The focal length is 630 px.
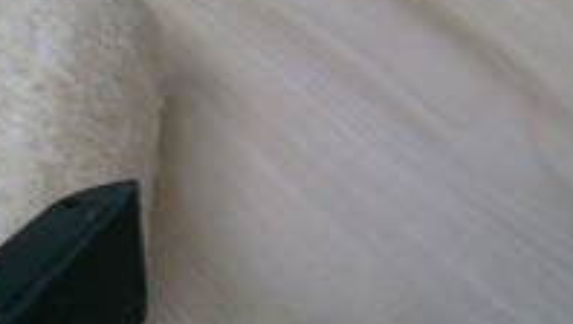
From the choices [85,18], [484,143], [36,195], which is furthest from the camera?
[484,143]

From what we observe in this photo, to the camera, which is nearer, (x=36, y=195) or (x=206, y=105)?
(x=36, y=195)

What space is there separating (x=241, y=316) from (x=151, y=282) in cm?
2.4

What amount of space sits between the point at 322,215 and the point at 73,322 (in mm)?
91

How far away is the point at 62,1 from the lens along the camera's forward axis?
143mm

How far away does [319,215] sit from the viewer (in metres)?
0.16

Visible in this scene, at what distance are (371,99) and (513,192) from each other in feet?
0.15

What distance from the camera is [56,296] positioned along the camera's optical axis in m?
0.07

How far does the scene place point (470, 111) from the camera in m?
0.17

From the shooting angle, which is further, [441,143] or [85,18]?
[441,143]

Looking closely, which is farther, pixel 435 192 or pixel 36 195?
pixel 435 192

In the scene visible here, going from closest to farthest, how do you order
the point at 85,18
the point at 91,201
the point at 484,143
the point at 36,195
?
the point at 91,201, the point at 36,195, the point at 85,18, the point at 484,143

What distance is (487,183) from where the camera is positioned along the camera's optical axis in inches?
6.20

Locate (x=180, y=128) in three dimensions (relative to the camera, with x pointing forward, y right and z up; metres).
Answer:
(0.177, -0.029, 0.009)

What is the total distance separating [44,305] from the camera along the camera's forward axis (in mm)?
69

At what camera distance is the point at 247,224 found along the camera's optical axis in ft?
0.53

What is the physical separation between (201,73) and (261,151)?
0.110 feet

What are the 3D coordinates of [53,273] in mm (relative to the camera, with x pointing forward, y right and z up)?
(71, -25, -12)

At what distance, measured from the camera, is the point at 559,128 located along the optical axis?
16.3cm

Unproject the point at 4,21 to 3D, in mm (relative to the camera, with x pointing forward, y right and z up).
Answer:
(138, -59, 30)

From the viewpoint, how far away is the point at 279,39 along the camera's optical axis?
0.622 feet

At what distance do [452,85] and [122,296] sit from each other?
118 mm
